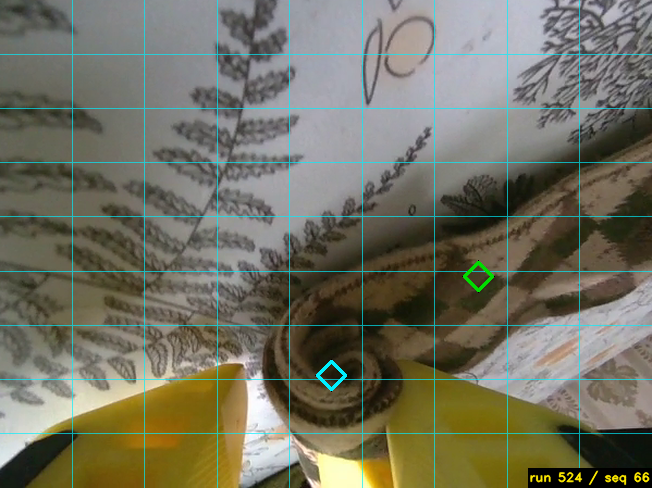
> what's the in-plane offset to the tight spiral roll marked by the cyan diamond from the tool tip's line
The offset is 0.3 cm to the right and 0.9 cm up.
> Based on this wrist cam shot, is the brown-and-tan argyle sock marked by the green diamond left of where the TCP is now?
Nope
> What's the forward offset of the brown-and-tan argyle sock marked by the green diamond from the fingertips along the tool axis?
Around 0.7 cm forward.
